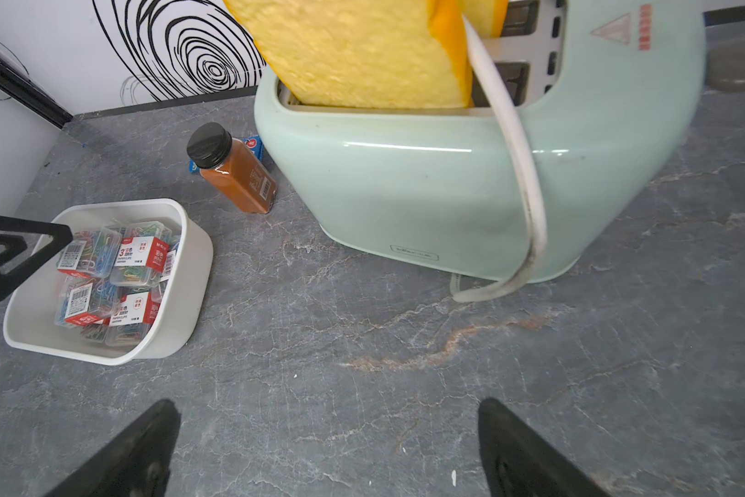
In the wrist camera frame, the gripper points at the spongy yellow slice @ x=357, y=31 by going up.
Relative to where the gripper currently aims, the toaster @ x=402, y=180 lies 4.0 cm right and 3.7 cm up.
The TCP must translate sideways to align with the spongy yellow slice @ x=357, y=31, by 1.1 cm right.
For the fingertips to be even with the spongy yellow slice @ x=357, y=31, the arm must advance 8.4 cm.
